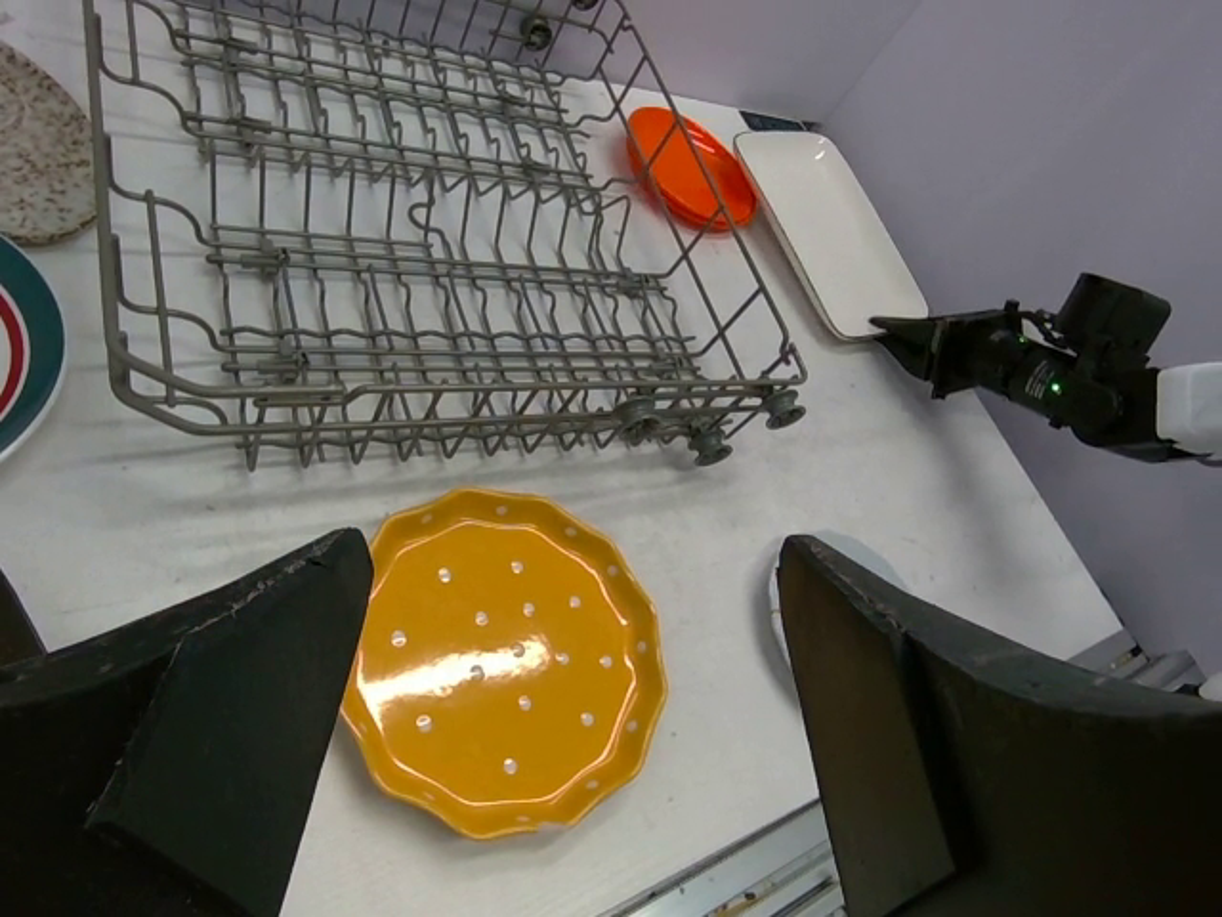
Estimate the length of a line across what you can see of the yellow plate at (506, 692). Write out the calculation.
True size ≈ 19.3 cm
Edge pixels: (478, 838), (541, 500)
Apparent size = √((541 - 478)² + (838 - 500)²) = 344 px
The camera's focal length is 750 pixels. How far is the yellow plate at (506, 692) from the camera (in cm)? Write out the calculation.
Depth = focal length × true size / apparent size = 750 × 19.3 / 344 = 42.1 cm
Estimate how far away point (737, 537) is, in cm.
56.2
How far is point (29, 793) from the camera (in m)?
0.063
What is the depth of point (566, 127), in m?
0.711
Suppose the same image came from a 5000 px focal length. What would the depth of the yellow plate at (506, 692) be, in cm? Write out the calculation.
Depth = focal length × true size / apparent size = 5000 × 19.3 / 344 = 280.5 cm
